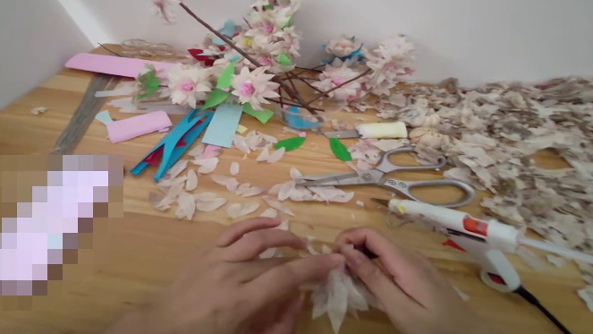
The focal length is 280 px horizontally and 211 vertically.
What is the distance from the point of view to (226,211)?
336 millimetres

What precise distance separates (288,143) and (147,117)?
0.698 ft

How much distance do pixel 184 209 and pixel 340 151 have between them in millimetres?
228

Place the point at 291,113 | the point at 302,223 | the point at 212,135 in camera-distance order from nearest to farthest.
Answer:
the point at 302,223 < the point at 212,135 < the point at 291,113

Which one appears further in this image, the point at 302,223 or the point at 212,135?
the point at 212,135

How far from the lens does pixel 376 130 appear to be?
44.0 cm

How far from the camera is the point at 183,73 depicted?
35.0cm

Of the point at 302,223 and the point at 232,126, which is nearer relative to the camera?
the point at 302,223

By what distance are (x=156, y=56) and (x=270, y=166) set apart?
0.37 metres

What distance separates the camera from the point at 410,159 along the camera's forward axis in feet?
1.45

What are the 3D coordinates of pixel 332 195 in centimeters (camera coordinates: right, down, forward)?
(4.1, 4.0, 37.3)

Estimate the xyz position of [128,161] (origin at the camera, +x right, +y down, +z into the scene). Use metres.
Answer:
(-0.204, -0.005, 0.334)

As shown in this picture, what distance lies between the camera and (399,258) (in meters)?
0.25

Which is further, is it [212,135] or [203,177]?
[212,135]

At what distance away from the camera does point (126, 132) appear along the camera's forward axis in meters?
0.37

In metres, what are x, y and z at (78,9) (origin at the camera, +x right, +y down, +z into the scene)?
(-0.409, -0.380, 0.403)

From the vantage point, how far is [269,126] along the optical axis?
1.389ft

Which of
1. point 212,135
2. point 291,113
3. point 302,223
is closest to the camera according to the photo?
point 302,223

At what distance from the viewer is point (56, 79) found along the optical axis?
0.40 meters

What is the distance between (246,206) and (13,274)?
0.23m

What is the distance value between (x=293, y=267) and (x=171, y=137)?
247 millimetres

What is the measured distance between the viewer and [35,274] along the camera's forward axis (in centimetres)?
28.9

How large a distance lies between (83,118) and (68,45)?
21.5cm
